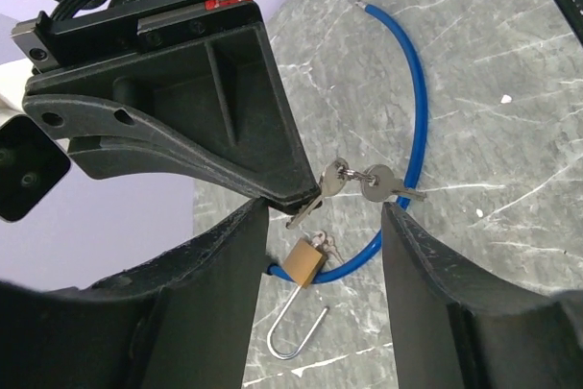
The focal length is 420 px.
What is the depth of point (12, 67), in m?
0.18
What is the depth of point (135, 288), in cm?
7.0
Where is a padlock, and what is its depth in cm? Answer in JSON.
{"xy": [304, 261], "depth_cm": 50.3}
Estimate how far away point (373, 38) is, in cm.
54.1
